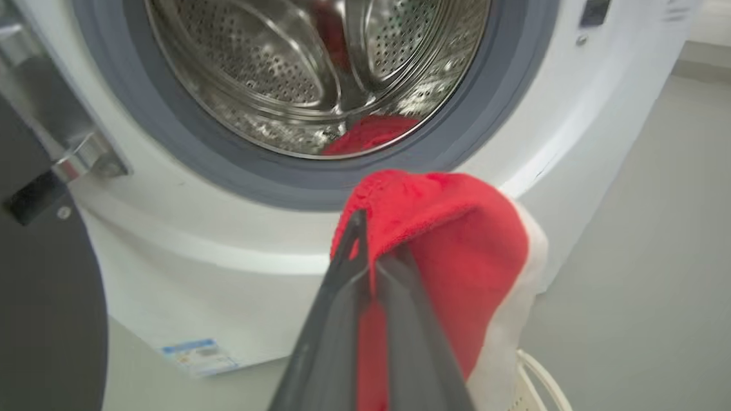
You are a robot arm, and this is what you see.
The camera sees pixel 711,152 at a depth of 32.0 inches.
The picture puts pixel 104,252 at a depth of 11.7 inches.
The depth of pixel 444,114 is 14.0 inches.
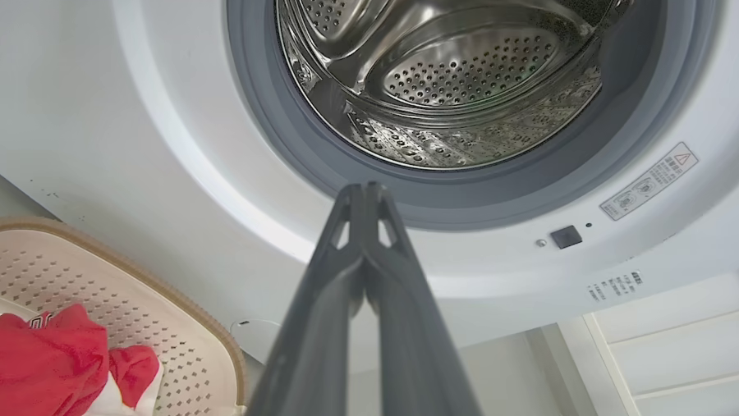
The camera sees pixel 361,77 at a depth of 28.4 inches.
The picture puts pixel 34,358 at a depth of 13.1 inches.
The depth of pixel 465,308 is 17.4 inches.
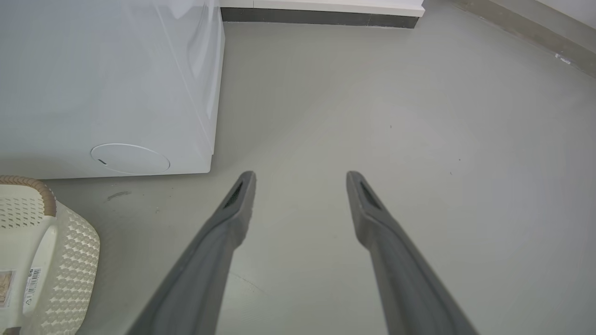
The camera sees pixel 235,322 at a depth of 14.2 inches.
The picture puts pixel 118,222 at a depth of 16.4 inches.
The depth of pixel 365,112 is 24.3 inches.
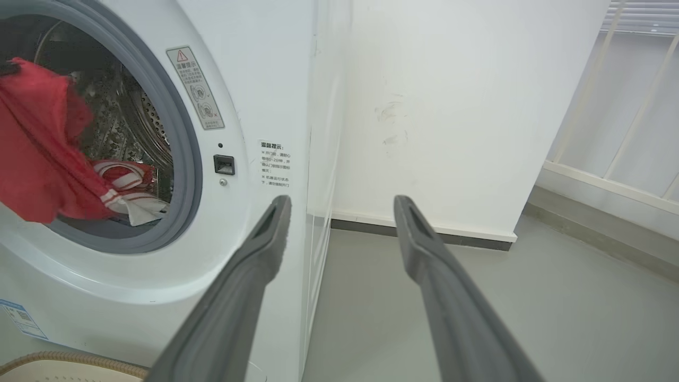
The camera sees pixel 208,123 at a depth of 11.0 inches.
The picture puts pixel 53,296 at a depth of 16.6 inches.
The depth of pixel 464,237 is 39.2 inches.
